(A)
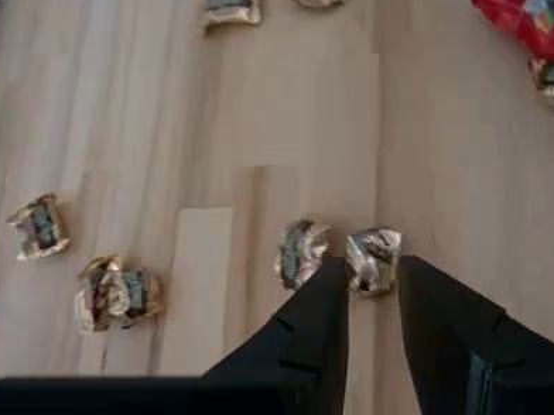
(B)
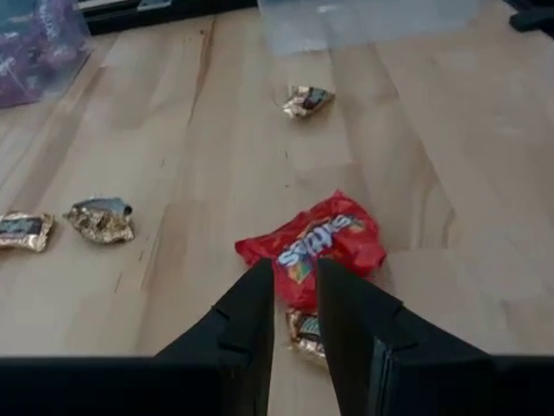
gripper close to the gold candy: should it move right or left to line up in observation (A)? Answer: Left.
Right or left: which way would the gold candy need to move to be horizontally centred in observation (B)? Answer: Right.
